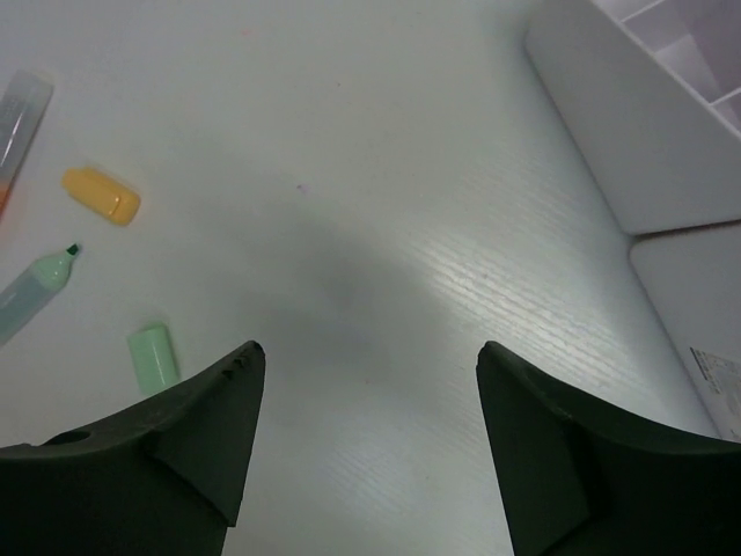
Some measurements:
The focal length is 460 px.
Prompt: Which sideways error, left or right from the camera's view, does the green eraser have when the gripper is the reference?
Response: Left

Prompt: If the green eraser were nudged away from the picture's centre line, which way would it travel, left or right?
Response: Left

